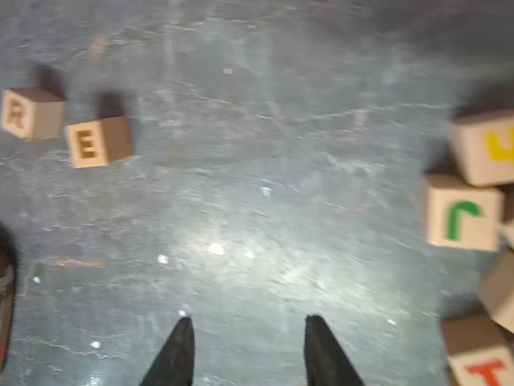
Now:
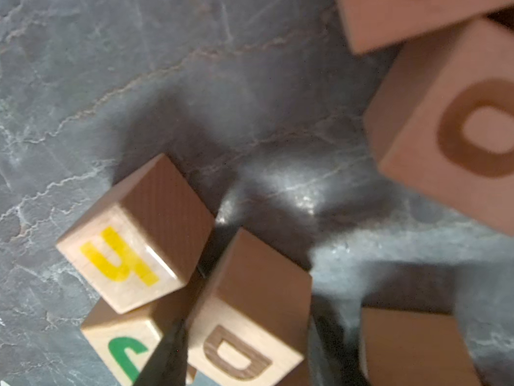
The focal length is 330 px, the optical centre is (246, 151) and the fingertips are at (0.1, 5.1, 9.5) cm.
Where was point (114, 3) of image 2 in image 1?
out of view
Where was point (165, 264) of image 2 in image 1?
out of view
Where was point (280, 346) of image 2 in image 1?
out of view
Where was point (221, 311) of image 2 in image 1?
out of view
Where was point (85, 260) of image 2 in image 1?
[481, 141]
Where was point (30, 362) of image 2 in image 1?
[263, 233]
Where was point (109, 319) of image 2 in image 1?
[461, 186]
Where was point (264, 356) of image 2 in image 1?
out of view
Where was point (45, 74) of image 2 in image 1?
[456, 38]
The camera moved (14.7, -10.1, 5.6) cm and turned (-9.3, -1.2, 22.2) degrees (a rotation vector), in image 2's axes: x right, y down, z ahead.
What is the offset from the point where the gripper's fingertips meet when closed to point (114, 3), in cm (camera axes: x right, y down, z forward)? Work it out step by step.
Same point in image 1: out of view, so can't triangulate
Estimated depth ≈ 9.2 cm
Right of the camera ≈ -3.7 cm
Down from the camera ≈ -3.9 cm
Offset = (right, down, depth) - fingertips = (-3.7, -3.9, 9.2) - (0.1, 5.1, 9.5) = (-3.8, -9.0, -0.3) cm
Between the fingers? no
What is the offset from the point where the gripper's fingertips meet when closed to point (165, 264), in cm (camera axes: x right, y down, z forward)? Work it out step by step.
Same point in image 1: out of view, so can't triangulate
Estimated depth ≈ 8.8 cm
Right of the camera ≈ -2.2 cm
Down from the camera ≈ 2.8 cm
Offset = (right, down, depth) - fingertips = (-2.2, 2.8, 8.8) - (0.1, 5.1, 9.5) = (-2.3, -2.3, -0.7) cm
Between the fingers? no
